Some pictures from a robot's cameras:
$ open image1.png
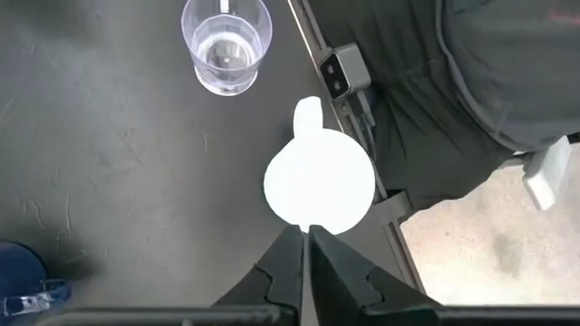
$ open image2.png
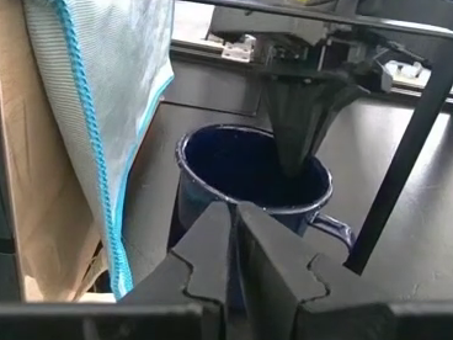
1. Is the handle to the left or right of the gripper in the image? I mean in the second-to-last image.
left
